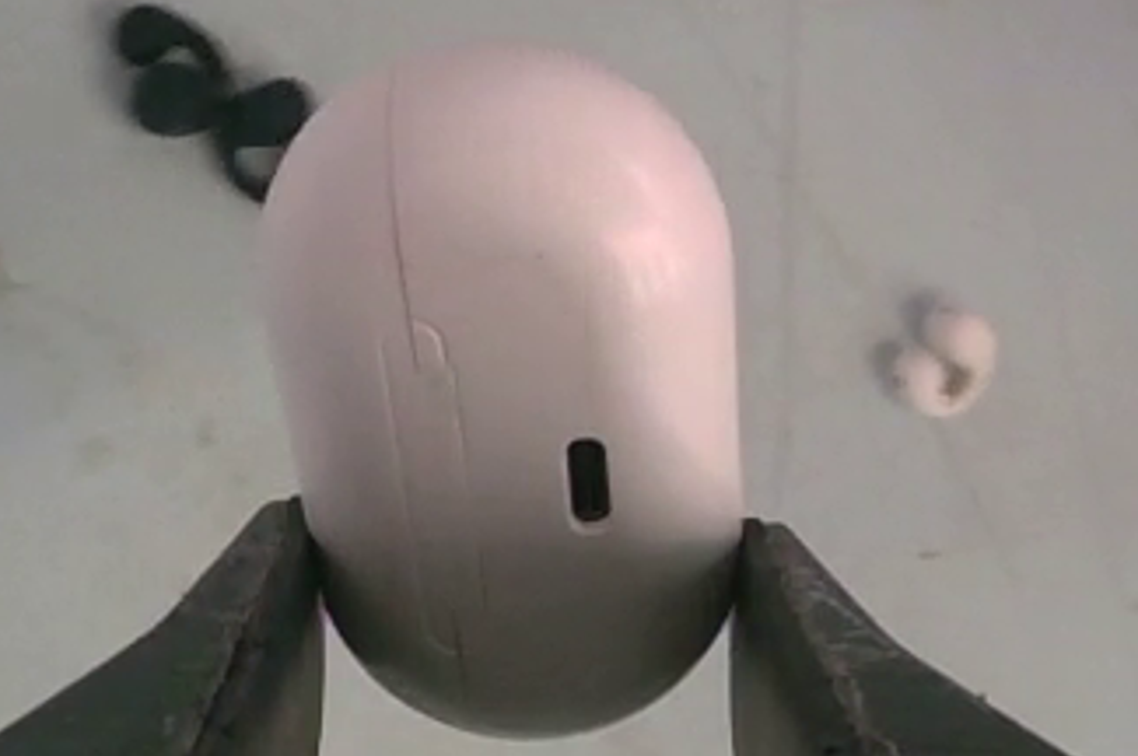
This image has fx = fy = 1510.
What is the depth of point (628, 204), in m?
0.12
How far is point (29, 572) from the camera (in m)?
0.27
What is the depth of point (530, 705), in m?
0.13
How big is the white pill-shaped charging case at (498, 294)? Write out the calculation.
Actual span ≈ 6.0 cm
Edges: (487, 51), (519, 732)
Span in the image = √((519 − 487)² + (732 − 51)²) = 682 px
